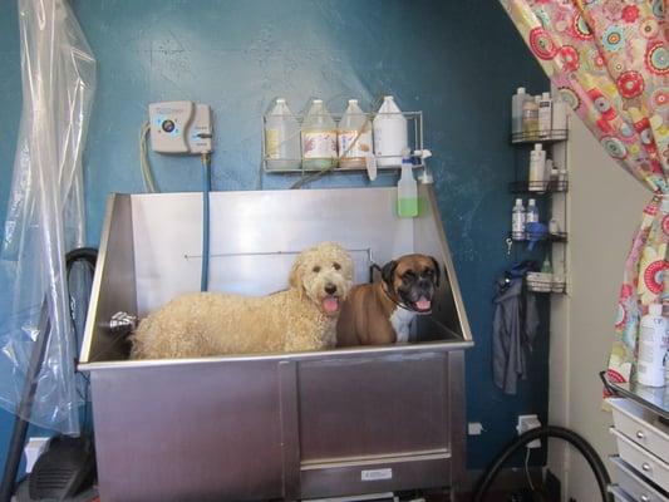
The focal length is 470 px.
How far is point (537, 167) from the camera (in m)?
1.885
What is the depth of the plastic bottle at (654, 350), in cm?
111.9
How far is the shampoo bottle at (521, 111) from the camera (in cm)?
192.1
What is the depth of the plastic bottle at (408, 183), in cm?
183.5
